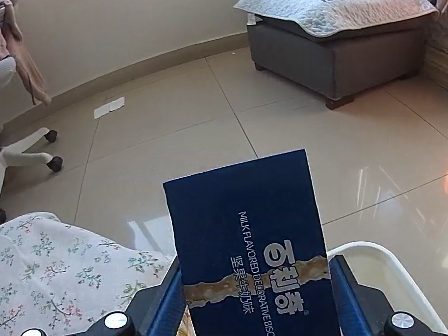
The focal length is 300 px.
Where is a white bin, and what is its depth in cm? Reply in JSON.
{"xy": [399, 274], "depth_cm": 28.3}
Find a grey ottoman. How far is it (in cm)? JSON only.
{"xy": [340, 38], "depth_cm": 84.5}
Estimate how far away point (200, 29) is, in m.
1.50
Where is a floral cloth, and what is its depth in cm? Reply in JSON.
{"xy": [54, 270], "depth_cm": 35.5}
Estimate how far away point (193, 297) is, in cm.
9.9
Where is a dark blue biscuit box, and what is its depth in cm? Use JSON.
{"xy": [255, 285], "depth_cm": 10.0}
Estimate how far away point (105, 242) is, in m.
0.39
